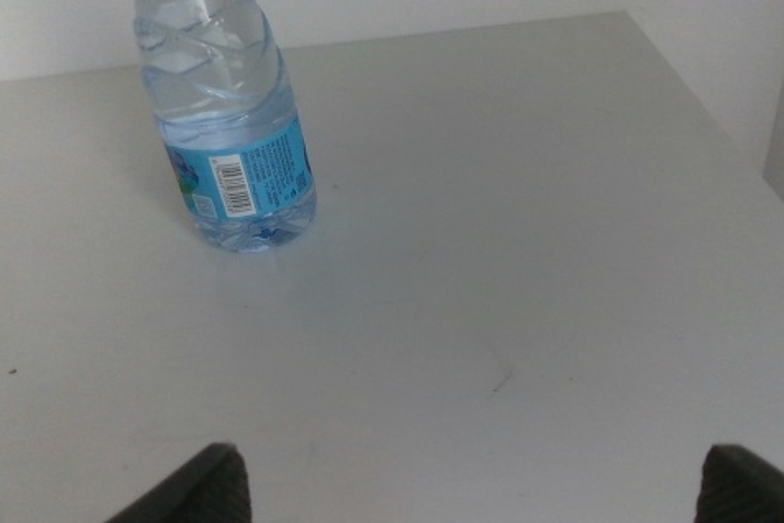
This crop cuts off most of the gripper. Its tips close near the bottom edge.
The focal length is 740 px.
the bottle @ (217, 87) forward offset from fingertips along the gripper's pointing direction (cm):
24
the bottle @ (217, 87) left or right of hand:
left
